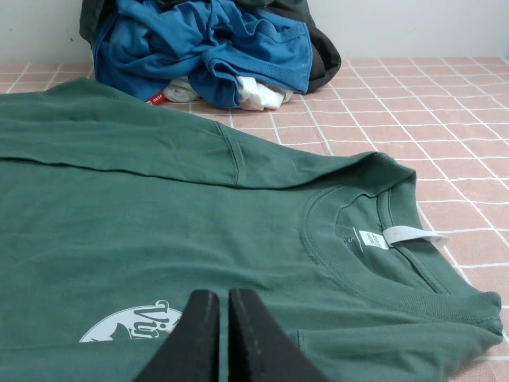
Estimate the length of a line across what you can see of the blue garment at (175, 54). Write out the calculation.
Real span ~ 26.8 cm
Edge pixels: (93, 54), (312, 54)
Apparent span = 312 - 93 = 219 px
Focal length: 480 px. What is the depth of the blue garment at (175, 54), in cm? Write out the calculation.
Distance from the camera = focal length * real span / apparent span = 480 * 26.8 / 219 = 58.7 cm
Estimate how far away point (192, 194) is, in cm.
42.3
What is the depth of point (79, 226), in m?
0.393
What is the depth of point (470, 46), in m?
0.769
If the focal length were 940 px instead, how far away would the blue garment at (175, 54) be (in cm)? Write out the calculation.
Distance from the camera = focal length * real span / apparent span = 940 * 26.8 / 219 = 115.0 cm
